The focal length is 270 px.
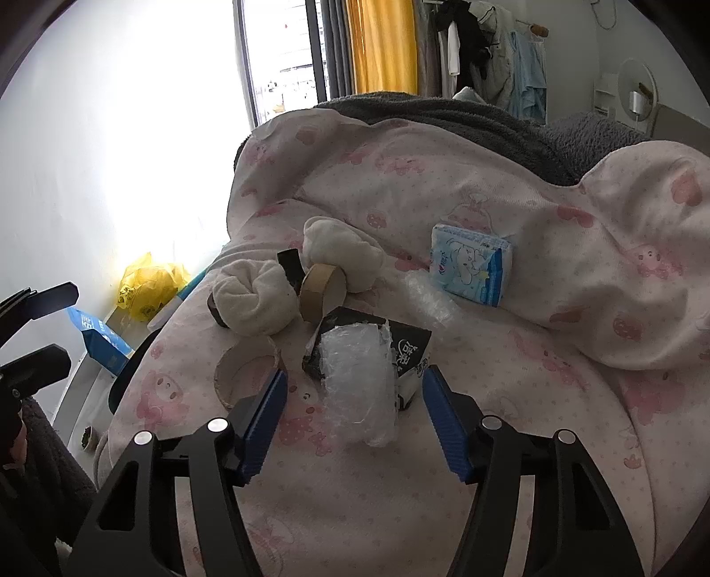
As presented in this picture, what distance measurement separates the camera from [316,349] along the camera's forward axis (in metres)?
0.171

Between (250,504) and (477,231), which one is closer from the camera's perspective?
(250,504)

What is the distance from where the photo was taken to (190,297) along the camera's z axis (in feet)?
0.864

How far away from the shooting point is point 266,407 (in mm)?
89

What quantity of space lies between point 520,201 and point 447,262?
0.288 feet

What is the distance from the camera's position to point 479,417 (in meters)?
0.079

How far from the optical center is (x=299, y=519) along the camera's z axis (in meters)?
0.101

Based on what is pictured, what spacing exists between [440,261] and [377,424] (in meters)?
0.157

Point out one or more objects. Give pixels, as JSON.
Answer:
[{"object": "clear plastic wad", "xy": [359, 382]}]

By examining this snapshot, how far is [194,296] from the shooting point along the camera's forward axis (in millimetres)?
259

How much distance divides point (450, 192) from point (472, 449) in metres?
0.224

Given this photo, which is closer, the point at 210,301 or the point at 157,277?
the point at 210,301

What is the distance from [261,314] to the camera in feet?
0.580

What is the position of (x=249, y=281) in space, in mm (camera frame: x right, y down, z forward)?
(-78, -13, 194)

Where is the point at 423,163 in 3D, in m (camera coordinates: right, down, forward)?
(0.076, -0.148, 0.264)

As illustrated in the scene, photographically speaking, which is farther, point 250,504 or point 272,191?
point 272,191

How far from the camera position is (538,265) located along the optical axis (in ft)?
0.607

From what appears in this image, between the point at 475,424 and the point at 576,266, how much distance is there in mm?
165
